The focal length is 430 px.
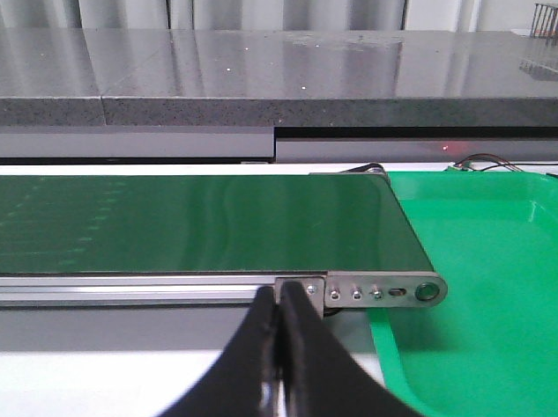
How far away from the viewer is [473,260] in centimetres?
41.8

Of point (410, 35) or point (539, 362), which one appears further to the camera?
point (410, 35)

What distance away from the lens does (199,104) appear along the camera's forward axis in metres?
0.55

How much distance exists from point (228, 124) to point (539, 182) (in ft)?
1.25

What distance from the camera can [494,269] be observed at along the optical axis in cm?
40.6

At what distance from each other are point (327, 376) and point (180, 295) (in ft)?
0.78

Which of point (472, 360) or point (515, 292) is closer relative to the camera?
point (472, 360)

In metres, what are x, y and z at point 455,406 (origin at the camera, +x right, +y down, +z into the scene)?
(0.113, 0.127, 0.284)

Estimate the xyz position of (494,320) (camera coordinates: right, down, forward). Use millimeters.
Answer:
(170, 89, 349)

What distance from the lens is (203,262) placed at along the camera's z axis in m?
0.30

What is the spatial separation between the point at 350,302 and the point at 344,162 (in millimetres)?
355

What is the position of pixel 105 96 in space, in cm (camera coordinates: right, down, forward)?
(-22.0, -14.2, 54.9)

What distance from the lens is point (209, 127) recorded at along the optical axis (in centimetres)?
58.2

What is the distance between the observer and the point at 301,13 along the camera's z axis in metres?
1.08

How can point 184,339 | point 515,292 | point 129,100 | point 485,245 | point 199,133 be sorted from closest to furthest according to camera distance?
point 184,339 < point 515,292 < point 485,245 < point 129,100 < point 199,133

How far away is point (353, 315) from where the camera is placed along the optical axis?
1.169ft

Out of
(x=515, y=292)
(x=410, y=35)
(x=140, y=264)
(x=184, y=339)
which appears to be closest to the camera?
(x=140, y=264)

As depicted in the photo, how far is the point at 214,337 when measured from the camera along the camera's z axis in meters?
0.34

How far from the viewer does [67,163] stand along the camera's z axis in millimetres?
604

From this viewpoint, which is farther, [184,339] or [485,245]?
[485,245]

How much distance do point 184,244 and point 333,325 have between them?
13.4 centimetres

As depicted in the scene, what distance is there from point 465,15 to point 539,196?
74.9cm

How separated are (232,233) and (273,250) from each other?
0.125 feet
